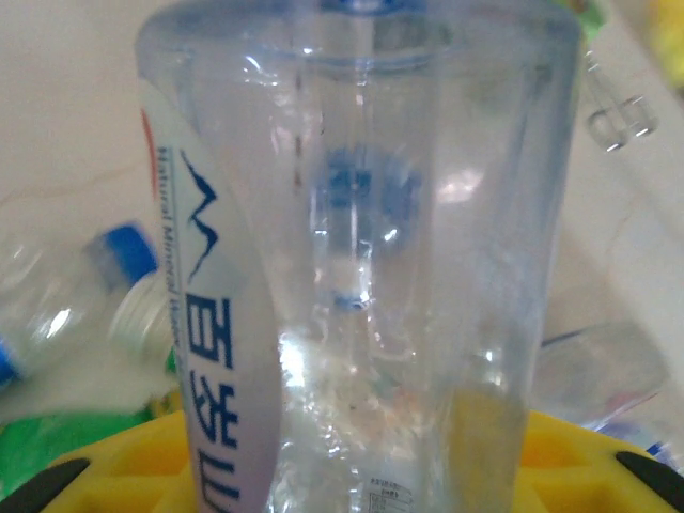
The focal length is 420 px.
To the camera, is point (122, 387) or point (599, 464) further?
point (122, 387)

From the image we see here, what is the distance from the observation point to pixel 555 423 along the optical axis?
2.85 inches

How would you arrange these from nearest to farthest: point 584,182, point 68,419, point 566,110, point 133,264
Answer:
point 68,419
point 133,264
point 584,182
point 566,110

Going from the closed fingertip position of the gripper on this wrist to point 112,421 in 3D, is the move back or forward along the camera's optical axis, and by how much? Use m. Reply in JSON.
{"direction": "forward", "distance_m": 0.075}

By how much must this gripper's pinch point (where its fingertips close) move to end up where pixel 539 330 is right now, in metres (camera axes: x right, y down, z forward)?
(0.147, 0.022, 0.224)

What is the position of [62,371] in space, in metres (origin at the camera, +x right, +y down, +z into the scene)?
(-0.138, 0.057, 0.204)

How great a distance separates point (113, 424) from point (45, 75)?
0.228 metres

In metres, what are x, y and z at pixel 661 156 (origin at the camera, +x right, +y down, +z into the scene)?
(0.352, -0.110, 0.460)

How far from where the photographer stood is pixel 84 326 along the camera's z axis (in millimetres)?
188

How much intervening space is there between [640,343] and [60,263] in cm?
32.8

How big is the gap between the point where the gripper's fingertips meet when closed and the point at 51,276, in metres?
0.156

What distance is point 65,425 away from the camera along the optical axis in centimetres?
15.8

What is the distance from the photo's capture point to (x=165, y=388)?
0.706 feet

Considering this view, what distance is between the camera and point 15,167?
0.774ft

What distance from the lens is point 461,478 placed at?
2.94 inches

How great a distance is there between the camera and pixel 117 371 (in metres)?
0.212

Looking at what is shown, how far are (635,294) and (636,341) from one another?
12.0cm

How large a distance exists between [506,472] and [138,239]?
0.196 metres

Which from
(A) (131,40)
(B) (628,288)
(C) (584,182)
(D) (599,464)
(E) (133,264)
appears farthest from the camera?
(C) (584,182)

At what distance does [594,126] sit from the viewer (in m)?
0.440

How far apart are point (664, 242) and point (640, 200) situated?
4.6cm

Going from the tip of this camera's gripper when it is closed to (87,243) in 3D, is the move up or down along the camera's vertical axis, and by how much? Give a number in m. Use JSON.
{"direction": "up", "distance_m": 0.042}

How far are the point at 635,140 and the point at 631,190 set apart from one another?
0.258 ft

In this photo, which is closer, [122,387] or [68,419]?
[68,419]

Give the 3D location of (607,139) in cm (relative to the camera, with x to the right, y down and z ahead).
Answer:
(27.8, -12.2, 43.7)

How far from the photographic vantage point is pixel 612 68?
0.503m

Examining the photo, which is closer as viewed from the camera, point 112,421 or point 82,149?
point 112,421
